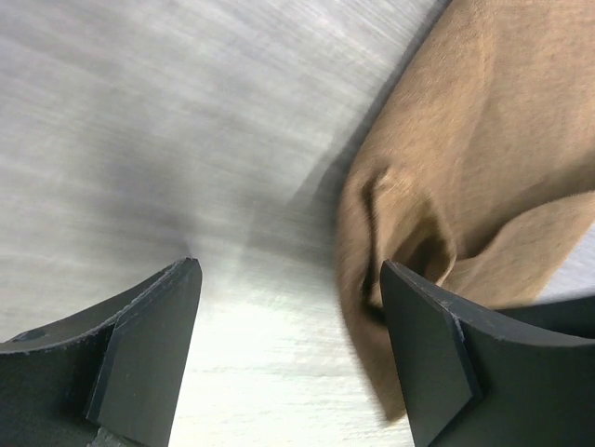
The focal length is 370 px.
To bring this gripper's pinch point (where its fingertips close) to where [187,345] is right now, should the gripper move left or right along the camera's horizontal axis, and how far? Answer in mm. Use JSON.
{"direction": "left", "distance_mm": 37}

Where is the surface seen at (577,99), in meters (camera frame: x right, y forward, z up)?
(0.191, 0.246, 0.086)

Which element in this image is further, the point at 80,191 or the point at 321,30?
the point at 321,30

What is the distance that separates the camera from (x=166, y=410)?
0.361ft

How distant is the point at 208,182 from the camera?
5.89 inches

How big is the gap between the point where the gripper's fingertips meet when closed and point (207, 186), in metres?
0.05

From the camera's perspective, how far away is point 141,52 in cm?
12.7

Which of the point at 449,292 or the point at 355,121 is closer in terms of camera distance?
the point at 449,292

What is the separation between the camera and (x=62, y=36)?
0.12 metres

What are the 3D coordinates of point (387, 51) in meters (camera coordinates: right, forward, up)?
(0.042, 0.172, 0.082)

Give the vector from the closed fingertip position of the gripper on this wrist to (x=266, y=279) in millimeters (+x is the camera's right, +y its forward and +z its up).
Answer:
(-12, 26, -8)

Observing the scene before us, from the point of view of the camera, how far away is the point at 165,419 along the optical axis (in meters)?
0.11

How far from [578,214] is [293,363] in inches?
9.30

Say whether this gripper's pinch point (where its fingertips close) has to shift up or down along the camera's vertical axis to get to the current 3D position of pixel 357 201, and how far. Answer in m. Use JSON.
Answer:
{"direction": "up", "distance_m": 0.029}

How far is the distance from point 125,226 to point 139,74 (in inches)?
2.21

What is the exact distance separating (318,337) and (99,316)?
0.437ft

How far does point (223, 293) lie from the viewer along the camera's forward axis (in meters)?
0.17

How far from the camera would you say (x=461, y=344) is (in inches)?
3.14

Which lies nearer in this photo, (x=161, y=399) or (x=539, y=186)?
(x=161, y=399)

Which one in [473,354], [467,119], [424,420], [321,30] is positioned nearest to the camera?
[473,354]

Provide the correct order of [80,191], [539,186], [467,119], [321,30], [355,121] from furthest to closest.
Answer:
[539,186]
[467,119]
[355,121]
[321,30]
[80,191]

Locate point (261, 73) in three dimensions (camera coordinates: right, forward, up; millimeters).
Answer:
(-15, 148, 62)

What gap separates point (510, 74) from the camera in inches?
8.24

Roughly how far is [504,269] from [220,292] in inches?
7.72

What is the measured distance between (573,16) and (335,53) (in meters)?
0.17

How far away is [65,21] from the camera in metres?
0.12
